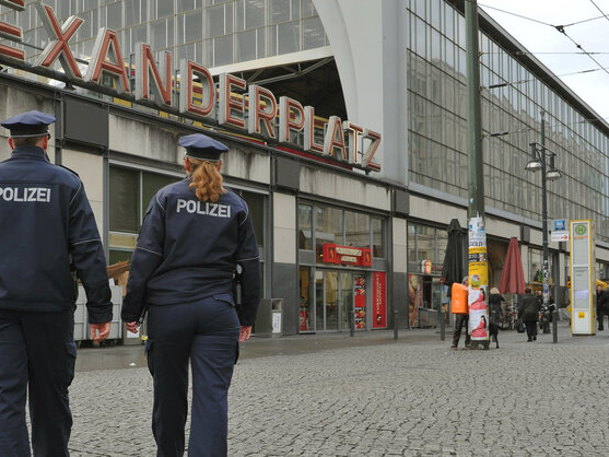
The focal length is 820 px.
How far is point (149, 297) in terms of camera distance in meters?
4.17

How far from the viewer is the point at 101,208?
19.4 m

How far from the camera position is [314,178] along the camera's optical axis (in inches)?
1075

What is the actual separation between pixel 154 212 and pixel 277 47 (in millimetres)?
30180

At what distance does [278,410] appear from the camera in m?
7.64

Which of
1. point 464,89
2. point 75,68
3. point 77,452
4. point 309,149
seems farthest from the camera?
point 464,89

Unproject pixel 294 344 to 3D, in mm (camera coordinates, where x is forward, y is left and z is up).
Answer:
(19813, 239, -2806)

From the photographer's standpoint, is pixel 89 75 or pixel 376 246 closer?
pixel 89 75

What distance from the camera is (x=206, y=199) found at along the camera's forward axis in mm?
4257

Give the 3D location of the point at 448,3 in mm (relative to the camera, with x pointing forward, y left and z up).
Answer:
(38568, -6731, 10488)

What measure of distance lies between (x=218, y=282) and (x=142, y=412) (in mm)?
3656

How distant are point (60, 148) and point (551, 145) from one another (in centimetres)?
4064

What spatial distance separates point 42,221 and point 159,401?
3.55ft

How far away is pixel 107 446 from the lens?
18.6 ft

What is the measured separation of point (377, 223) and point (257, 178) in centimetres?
783

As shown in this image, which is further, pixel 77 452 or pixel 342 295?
pixel 342 295

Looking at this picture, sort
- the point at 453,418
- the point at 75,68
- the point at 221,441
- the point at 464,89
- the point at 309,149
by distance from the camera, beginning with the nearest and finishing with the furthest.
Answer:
the point at 221,441 < the point at 453,418 < the point at 75,68 < the point at 309,149 < the point at 464,89

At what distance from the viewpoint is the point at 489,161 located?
142 feet

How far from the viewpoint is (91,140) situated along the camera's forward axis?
19.1 m

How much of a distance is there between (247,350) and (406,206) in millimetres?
16152

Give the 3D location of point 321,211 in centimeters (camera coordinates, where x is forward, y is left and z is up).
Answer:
(2801, -59, 58)

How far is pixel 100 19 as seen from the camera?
38569mm

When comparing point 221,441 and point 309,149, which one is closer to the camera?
point 221,441
